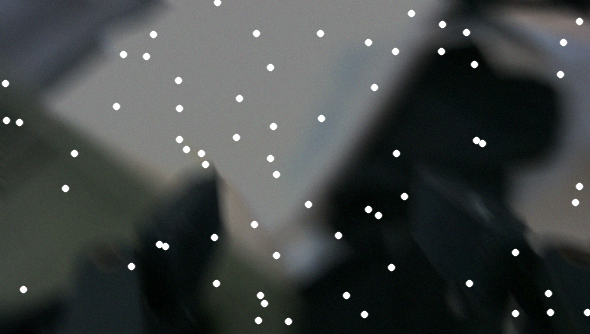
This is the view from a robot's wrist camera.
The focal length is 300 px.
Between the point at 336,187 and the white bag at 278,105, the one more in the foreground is the point at 336,187.
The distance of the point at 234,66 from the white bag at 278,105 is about 8.7 centimeters.
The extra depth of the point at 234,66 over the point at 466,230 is 31.1 centimeters.
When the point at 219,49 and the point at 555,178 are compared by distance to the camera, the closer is the point at 555,178.
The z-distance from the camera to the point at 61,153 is 34.7 centimeters.
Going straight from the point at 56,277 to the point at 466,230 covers 35.8 centimeters.
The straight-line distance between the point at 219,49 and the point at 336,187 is 25.8 centimeters.
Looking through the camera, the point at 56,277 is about 28.8 centimeters away.
